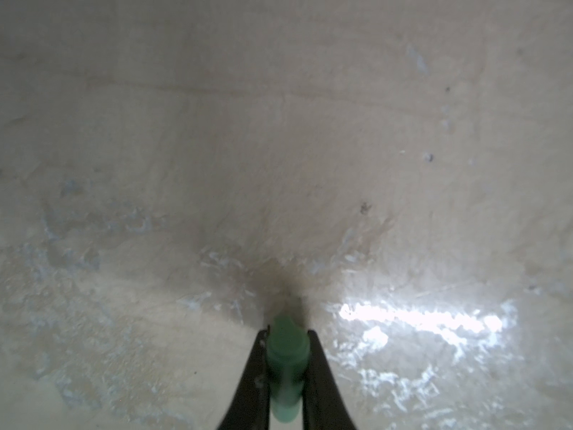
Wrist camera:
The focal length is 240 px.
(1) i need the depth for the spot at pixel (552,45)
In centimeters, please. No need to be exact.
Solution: 6 centimeters
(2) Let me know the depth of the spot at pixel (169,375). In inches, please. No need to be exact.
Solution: 5 inches
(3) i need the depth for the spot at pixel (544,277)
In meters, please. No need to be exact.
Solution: 0.08 meters
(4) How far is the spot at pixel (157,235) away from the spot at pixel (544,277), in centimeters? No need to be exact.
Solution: 14 centimeters
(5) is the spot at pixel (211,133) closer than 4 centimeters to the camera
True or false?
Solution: false
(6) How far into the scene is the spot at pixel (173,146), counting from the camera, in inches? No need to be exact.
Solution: 3 inches
